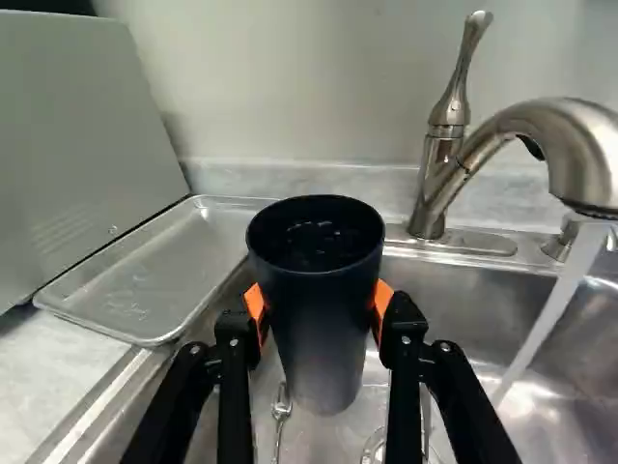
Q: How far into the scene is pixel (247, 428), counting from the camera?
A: 8.6cm or so.
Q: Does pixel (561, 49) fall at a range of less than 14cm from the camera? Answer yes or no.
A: No
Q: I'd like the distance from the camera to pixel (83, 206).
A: The camera is 32.8cm from pixel (83, 206).
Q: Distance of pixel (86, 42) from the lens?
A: It's roughly 30.0cm from the lens.
